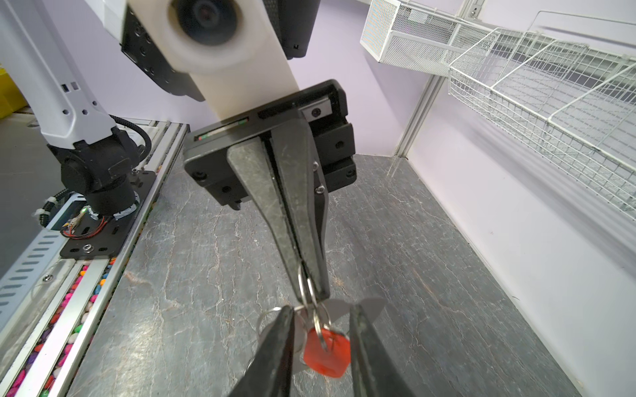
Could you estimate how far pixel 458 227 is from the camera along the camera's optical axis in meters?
0.59

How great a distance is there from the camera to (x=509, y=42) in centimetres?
48.2

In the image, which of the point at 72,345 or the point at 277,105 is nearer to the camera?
the point at 277,105

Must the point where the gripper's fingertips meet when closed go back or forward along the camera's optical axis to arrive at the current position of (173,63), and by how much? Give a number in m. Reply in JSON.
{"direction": "back", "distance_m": 0.019}

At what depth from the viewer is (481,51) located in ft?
1.72

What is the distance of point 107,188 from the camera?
358 mm

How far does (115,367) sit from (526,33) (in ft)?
2.77

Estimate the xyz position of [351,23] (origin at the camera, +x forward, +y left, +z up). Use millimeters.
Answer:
(581, -78, 408)

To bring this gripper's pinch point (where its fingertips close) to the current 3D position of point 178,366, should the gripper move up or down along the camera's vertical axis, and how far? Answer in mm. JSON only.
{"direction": "down", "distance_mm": 154}

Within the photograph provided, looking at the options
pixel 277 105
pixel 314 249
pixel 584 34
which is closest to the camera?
pixel 314 249

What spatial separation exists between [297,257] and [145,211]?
1.504ft

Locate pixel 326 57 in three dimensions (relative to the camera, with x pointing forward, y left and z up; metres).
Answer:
(0.614, -0.015, 0.345)

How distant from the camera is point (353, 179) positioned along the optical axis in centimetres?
16.8

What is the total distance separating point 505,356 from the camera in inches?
14.74

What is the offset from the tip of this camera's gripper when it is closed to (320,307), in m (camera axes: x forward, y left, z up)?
(0.004, -0.001, 0.003)

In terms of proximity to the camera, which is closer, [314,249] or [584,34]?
[314,249]

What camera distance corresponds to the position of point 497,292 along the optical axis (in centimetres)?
46.5

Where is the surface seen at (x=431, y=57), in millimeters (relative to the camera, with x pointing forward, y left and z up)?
(503, -248, 283)

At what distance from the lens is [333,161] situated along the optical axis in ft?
0.52

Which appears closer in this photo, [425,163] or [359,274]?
[359,274]

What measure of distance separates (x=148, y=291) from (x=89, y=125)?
229 millimetres

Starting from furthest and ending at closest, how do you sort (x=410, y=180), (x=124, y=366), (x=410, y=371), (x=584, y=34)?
(x=410, y=180)
(x=584, y=34)
(x=410, y=371)
(x=124, y=366)

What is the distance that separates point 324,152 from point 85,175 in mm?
374

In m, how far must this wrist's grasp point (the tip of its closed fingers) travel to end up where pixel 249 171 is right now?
0.07

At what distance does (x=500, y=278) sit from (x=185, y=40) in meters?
0.66

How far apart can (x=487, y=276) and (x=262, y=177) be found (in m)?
0.58

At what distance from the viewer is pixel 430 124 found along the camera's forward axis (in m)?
0.73
